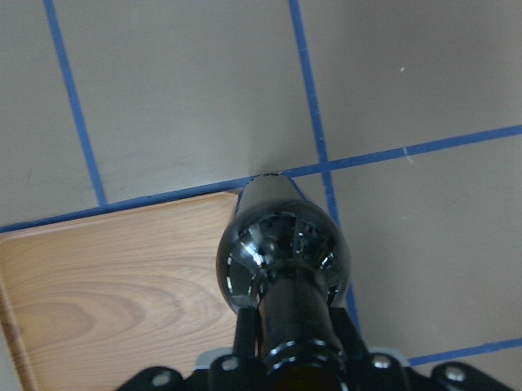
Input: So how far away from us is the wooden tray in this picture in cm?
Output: ~42.6 cm.
